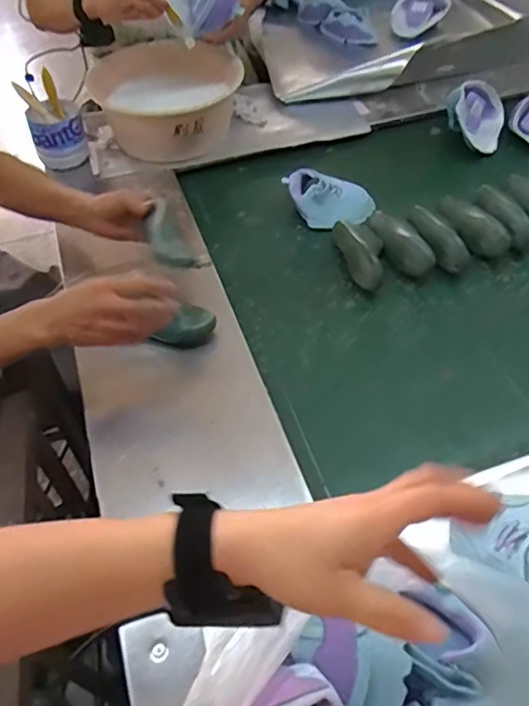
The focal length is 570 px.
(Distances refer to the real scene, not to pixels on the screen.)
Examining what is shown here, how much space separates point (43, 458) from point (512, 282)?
77.2 cm

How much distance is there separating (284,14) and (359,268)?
3.396ft

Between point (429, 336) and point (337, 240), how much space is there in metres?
0.243

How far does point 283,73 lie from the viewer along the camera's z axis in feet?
4.287

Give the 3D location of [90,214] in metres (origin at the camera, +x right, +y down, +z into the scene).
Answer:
(-0.273, -0.217, 0.891)

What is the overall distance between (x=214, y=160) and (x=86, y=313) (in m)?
0.654

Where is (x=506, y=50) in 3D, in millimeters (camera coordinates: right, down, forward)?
(557, -696, 1312)

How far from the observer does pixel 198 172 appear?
118.3cm

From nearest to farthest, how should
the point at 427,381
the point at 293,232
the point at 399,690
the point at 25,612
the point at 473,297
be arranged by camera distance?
the point at 25,612
the point at 399,690
the point at 427,381
the point at 473,297
the point at 293,232

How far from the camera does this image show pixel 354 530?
296 millimetres

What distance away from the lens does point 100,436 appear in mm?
742

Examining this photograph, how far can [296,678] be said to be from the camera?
15.66 inches

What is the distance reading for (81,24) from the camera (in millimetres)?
1107

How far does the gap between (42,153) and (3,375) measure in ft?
1.883

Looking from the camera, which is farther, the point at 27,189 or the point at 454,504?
the point at 27,189

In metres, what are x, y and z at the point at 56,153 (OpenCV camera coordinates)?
(-0.410, -0.392, 1.116)

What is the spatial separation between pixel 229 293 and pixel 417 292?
311 mm

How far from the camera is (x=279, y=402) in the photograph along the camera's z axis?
31.25 inches

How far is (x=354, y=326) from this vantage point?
89.6 cm

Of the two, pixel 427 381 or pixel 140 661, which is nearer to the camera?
pixel 140 661

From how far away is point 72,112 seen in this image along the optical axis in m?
1.098

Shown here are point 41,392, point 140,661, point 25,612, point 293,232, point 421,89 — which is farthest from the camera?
point 421,89

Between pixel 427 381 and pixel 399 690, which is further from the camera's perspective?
pixel 427 381
